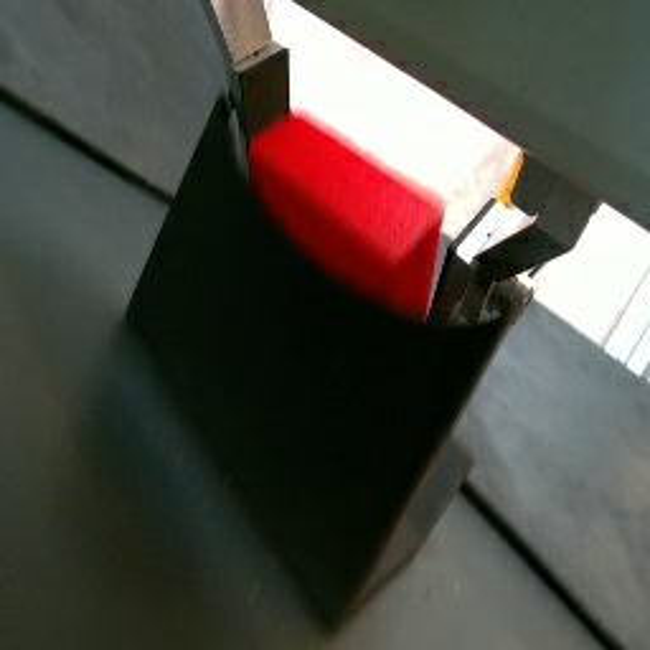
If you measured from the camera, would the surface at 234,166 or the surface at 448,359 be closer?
The surface at 448,359, I think.

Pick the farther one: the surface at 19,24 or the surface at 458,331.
My answer is the surface at 19,24.

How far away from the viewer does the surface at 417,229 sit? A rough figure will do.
That's 108 millimeters.

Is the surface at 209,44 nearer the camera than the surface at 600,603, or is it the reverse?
The surface at 600,603 sits closer.

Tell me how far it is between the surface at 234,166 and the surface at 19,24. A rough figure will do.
Straight line: 257 millimeters.

